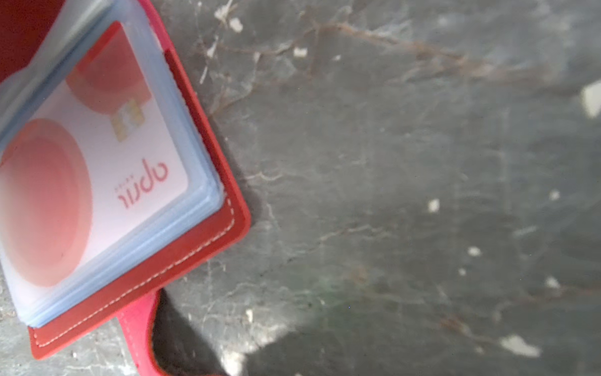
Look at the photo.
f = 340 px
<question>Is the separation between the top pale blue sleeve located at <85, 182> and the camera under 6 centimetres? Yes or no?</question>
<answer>No</answer>
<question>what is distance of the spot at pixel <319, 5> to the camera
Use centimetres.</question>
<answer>9.1 centimetres</answer>
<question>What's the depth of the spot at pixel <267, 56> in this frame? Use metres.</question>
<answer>0.094 metres</answer>
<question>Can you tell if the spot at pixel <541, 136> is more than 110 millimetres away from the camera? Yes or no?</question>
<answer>No</answer>
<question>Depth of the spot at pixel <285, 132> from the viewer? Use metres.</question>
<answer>0.093 metres</answer>
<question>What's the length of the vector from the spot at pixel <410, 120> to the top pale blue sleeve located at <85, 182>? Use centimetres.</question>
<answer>9.2 centimetres</answer>
